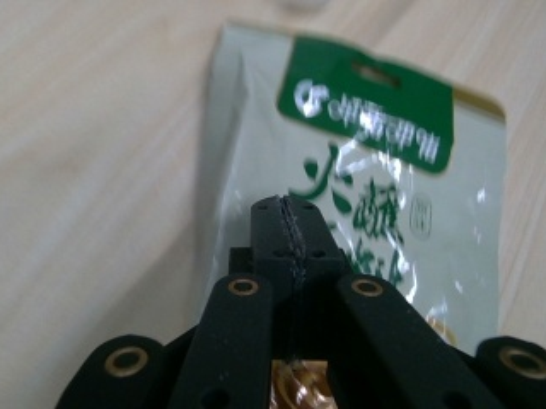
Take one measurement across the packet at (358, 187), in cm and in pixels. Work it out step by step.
Physical span ≈ 12.5 cm
Opposite edges: (203, 154), (499, 217)
Span in pixels = √((499 - 203)² + (217 - 154)²) = 303 px
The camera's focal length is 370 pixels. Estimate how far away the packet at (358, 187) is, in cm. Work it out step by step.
Depth = focal length · physical span / span in pixels = 370 · 12.5 / 303 = 15.3 cm
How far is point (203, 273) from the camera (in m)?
0.131
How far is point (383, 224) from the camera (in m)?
0.144
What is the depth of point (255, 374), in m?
0.051
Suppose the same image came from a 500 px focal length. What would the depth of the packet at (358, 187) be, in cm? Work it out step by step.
Depth = focal length · physical span / span in pixels = 500 · 12.5 / 303 = 20.6 cm
